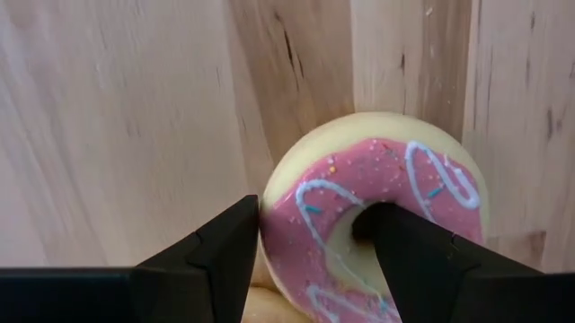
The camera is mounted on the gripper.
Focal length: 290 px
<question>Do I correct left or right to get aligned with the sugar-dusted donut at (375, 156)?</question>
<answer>Right.</answer>
